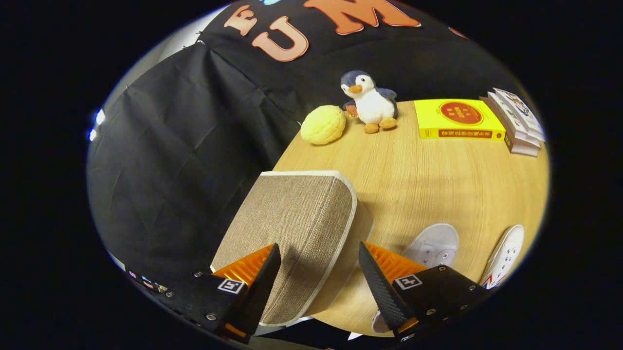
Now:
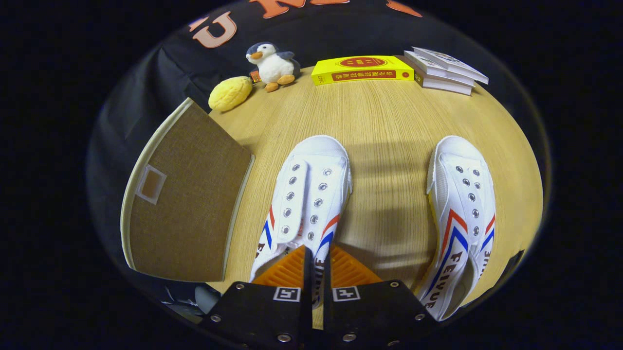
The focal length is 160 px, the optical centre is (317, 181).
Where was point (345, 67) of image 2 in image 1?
[450, 122]
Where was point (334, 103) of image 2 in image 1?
[445, 171]
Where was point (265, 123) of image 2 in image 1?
[377, 179]
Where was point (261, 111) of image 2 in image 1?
[368, 159]
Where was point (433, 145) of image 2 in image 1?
[505, 229]
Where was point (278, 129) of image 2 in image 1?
[394, 191]
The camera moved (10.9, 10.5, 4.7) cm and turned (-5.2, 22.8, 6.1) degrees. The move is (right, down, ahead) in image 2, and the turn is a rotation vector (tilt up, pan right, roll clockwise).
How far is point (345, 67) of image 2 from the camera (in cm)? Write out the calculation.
In image 1: (450, 122)
Lens distortion: too large to triangulate
Depth ~ 28.8 cm
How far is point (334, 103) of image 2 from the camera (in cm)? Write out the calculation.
In image 1: (445, 171)
Lens distortion: too large to triangulate
Depth ~ 28.5 cm
